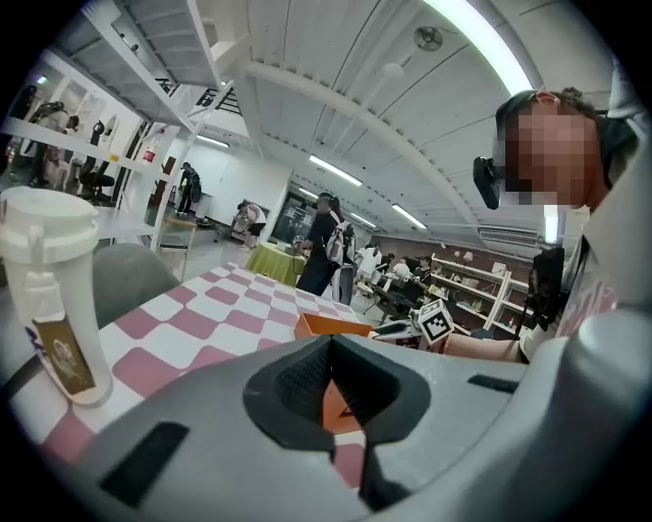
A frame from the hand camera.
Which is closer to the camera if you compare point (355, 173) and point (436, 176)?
point (436, 176)
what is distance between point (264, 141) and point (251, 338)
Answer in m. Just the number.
4.69
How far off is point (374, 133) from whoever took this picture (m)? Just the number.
1.80
